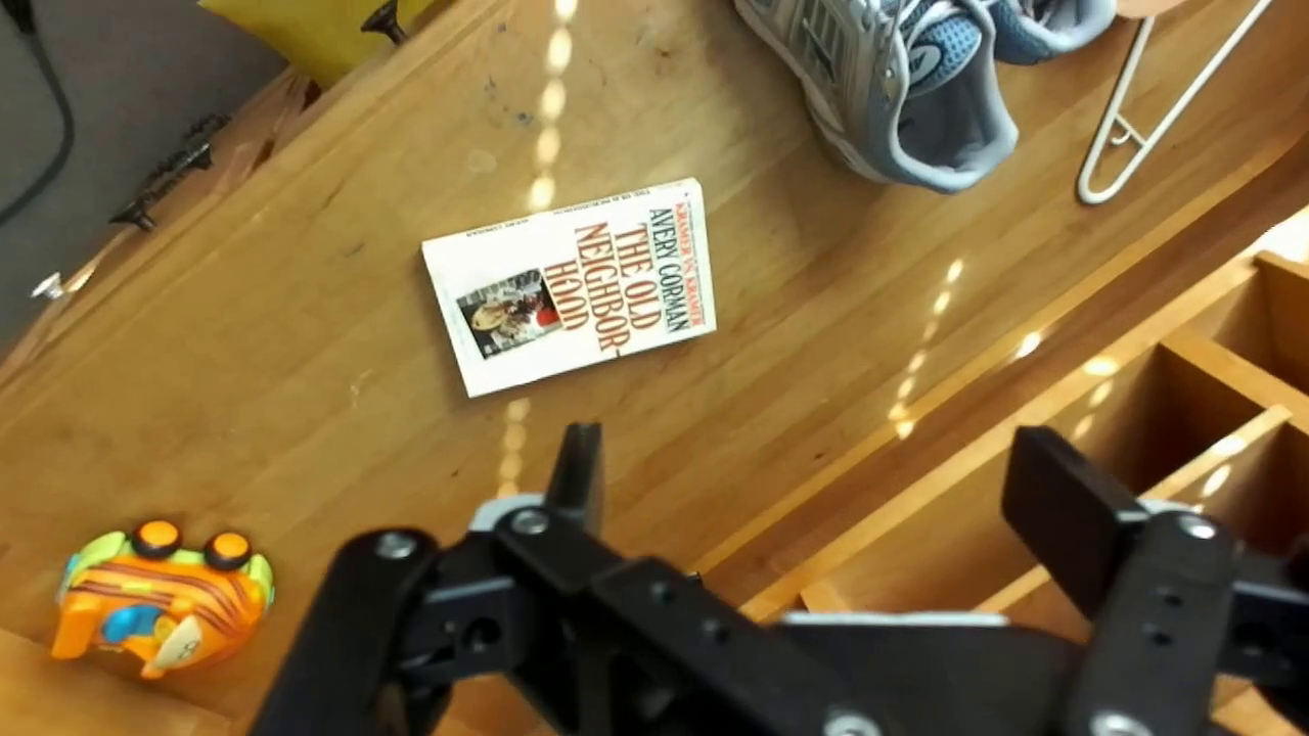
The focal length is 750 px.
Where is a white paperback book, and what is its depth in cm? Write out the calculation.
Position in the image: (575, 287)
Endpoints: (444, 320), (708, 254)
Size in pixels = sqrt((708 - 444)^2 + (320 - 254)^2) = 272 px
Actual size: about 17.8 cm
Distance = focal length * actual size / size in pixels = 750 * 17.8 / 272 = 49.1 cm
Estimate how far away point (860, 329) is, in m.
0.61
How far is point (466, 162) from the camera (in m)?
0.45
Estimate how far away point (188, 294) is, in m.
0.44
